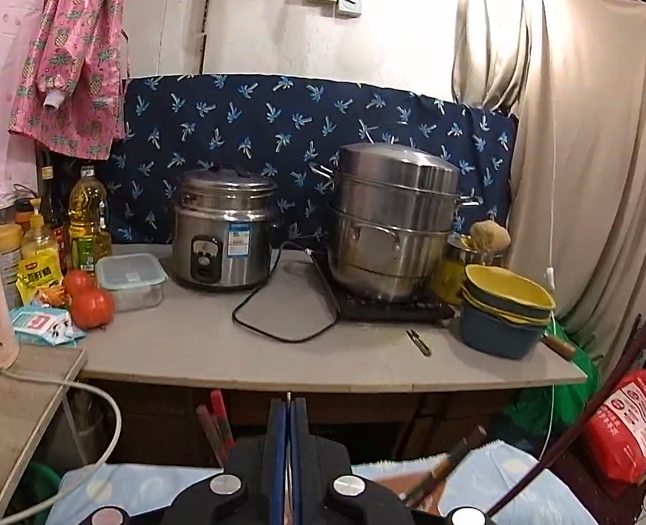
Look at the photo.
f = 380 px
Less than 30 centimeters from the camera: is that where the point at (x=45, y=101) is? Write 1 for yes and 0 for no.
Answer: 0
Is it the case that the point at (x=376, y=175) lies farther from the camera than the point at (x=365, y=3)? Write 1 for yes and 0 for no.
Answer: 0
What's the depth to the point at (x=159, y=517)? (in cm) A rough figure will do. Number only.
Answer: 6
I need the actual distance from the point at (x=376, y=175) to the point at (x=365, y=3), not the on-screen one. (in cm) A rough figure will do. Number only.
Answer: 72
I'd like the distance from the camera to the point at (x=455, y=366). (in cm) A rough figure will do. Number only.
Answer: 71
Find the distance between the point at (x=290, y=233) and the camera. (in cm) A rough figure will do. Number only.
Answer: 117
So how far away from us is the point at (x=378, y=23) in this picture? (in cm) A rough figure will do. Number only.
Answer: 105
